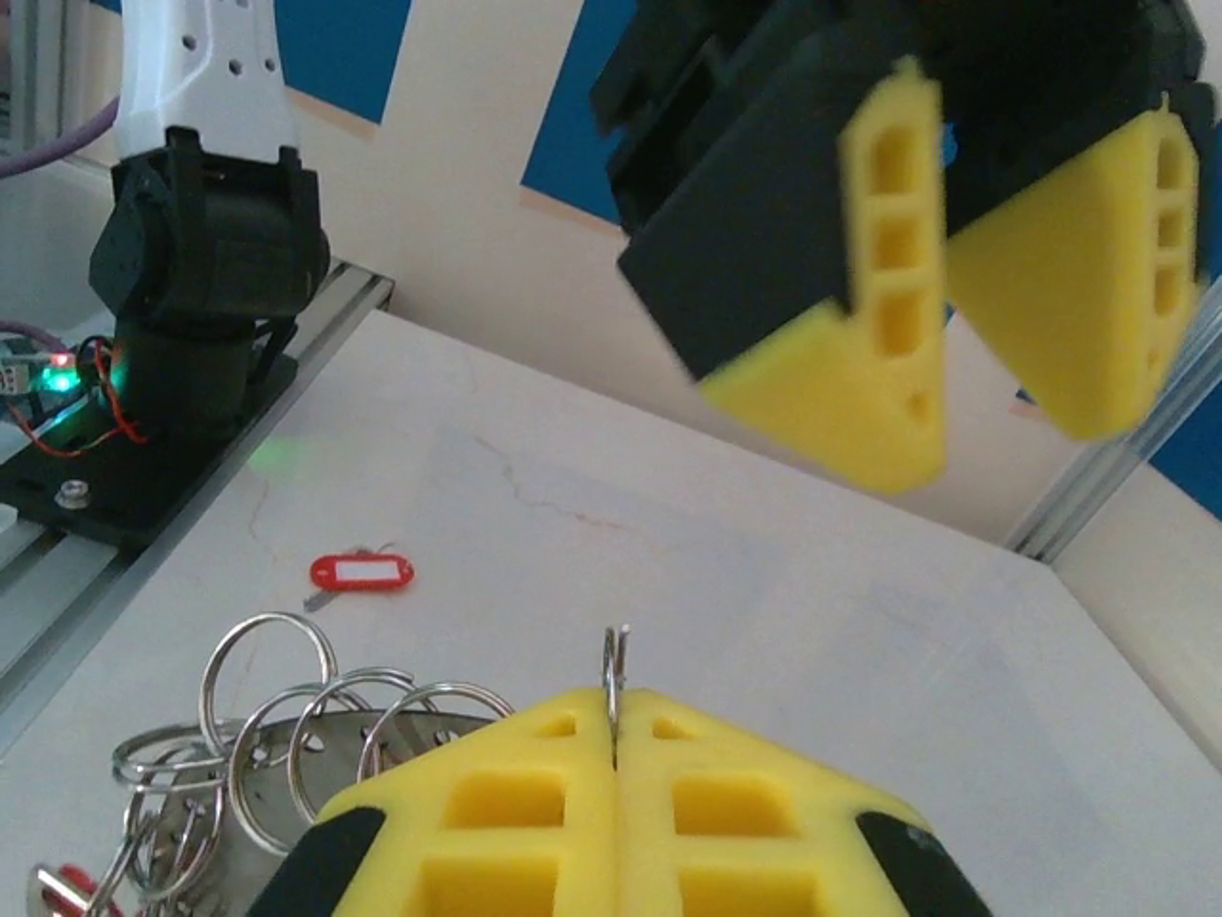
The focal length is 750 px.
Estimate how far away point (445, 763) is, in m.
0.072
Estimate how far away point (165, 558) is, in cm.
33.2
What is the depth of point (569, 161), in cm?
63.2
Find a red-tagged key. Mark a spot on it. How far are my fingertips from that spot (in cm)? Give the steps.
Where the fingertips would meet: at (618, 726), depth ≈ 9.4 cm
Red-tagged key: at (337, 572), depth ≈ 35.7 cm
Ahead = object depth − fingertip depth = 35.7 − 9.4 = 26.3 cm
Right of the fingertips ≈ -13.0 cm
Down from the fingertips ≈ 2.1 cm
Distance = √(ahead² + right² + down²) = √(26.3² + (-13.0)² + 2.1²) = 29.4 cm
